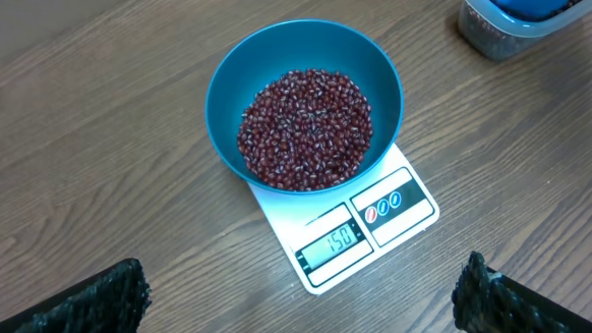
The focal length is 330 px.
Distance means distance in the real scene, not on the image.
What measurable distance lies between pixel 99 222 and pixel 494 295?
38.9 centimetres

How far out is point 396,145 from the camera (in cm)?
36.4

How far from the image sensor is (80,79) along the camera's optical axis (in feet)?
1.427

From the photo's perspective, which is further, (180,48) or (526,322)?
(180,48)

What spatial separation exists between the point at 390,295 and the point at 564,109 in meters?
0.290

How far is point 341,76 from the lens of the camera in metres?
0.336

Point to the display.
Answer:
[336, 243]

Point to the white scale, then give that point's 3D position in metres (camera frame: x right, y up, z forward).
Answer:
(278, 209), at (-0.017, -0.042, 0.331)

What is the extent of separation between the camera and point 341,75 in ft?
1.104

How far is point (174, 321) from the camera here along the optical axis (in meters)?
0.323

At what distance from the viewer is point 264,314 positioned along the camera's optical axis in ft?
1.043

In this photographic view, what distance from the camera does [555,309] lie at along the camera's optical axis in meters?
0.065

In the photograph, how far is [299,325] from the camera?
312 millimetres

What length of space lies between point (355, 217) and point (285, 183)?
81mm

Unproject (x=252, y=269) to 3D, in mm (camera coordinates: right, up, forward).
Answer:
(-43, -102, 333)

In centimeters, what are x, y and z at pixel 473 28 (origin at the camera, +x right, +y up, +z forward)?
(20.5, 16.0, 36.9)

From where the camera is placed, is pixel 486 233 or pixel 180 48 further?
pixel 180 48

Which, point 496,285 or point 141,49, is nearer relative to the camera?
point 496,285

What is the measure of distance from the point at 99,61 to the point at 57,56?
0.063m

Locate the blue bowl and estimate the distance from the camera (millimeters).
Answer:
[287, 49], 328 millimeters
